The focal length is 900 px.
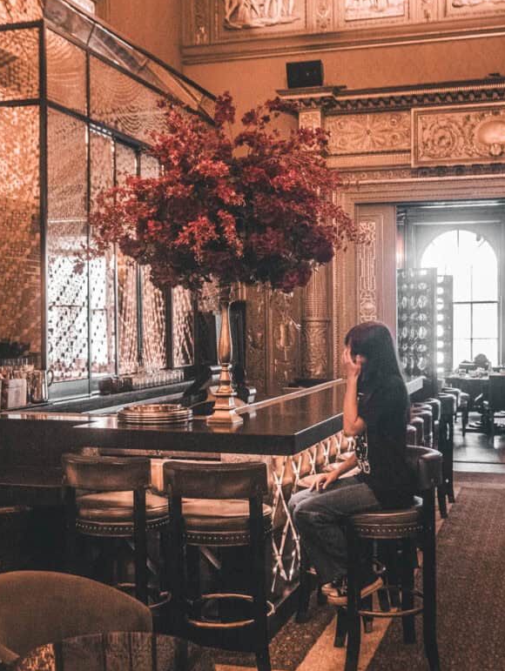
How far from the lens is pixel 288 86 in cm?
1072

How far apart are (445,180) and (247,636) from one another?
24.1 feet

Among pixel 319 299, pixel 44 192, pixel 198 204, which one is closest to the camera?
pixel 198 204

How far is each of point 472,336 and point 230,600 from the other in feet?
41.3

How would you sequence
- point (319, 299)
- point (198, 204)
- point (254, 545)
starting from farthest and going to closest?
point (319, 299) > point (198, 204) > point (254, 545)

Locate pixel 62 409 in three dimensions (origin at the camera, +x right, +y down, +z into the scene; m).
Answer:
(-1.35, 0.52, 6.33)

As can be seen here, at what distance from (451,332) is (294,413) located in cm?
891

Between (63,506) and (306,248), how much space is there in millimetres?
1766

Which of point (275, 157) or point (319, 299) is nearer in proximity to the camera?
point (275, 157)

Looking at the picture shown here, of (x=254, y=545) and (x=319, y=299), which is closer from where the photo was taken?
(x=254, y=545)

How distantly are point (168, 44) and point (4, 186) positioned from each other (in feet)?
17.3

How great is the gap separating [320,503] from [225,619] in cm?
73

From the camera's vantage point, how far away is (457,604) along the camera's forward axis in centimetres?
483

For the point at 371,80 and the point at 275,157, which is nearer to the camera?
the point at 275,157

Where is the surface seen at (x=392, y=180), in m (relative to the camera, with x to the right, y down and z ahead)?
(1.62, -1.79, 10.47)

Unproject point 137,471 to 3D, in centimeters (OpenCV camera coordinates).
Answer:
(-47, 55, 364)

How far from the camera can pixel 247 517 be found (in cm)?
375

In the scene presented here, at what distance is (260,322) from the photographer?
11147 millimetres

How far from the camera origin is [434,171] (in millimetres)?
10397

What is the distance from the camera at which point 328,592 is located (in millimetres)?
4183

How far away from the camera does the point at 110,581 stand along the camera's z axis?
14.0 feet

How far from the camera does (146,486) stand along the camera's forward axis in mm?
3723

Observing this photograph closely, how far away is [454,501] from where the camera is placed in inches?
303
